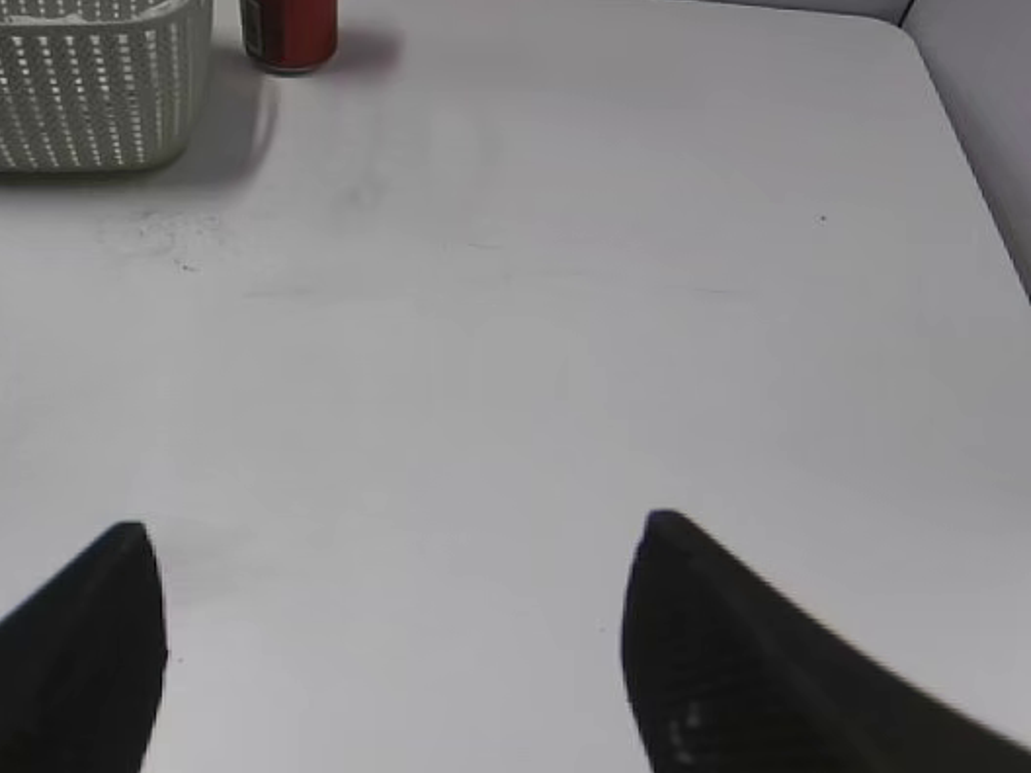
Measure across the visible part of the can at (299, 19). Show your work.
Physical size ≈ 5.2 cm
Opposite edges: (243, 19), (336, 19)
Size in pixels = 336 - 243 = 93 px
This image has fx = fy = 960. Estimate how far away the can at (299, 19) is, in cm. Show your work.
Depth = focal length × physical size / size in pixels = 960 × 5.2 / 93 = 53.7 cm
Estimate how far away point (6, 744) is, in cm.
7.4
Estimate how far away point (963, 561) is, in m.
0.365
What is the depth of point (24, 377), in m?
0.402
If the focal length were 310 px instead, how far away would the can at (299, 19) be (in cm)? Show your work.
Depth = focal length × physical size / size in pixels = 310 × 5.2 / 93 = 17.3 cm
